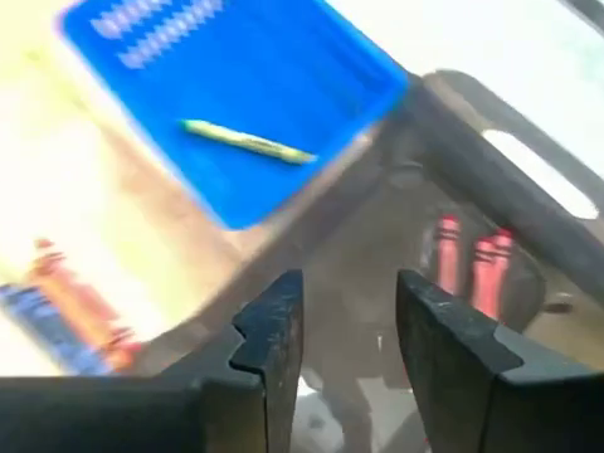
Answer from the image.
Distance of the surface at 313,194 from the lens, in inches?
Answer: The camera is 9.5 inches from the surface at 313,194.
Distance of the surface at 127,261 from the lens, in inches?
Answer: The camera is 9.6 inches from the surface at 127,261.
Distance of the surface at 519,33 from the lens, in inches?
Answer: The camera is 46.8 inches from the surface at 519,33.
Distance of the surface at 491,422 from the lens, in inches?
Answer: The camera is 2.4 inches from the surface at 491,422.
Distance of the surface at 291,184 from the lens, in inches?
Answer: The camera is 7.4 inches from the surface at 291,184.
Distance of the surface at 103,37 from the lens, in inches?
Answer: The camera is 9.1 inches from the surface at 103,37.
